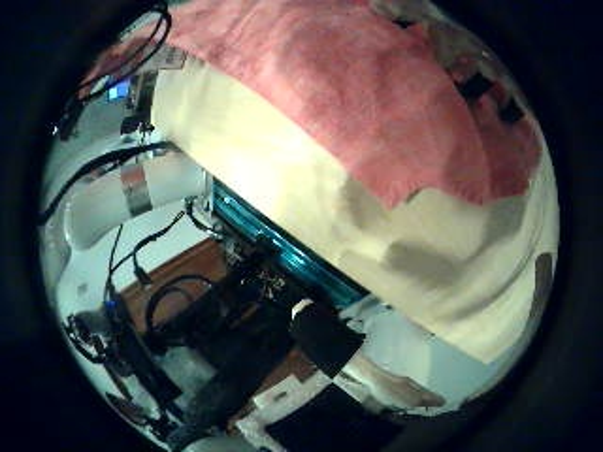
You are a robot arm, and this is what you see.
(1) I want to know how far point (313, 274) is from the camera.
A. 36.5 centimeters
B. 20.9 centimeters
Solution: B
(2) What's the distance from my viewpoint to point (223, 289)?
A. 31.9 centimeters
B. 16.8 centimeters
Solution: B
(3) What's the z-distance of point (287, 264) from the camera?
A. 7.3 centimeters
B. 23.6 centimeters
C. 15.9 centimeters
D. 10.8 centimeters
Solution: B
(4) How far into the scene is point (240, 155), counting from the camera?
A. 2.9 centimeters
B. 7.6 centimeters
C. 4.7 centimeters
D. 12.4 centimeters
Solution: D
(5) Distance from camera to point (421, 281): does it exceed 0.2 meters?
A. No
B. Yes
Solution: A
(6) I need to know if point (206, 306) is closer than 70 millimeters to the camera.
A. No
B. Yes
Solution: A
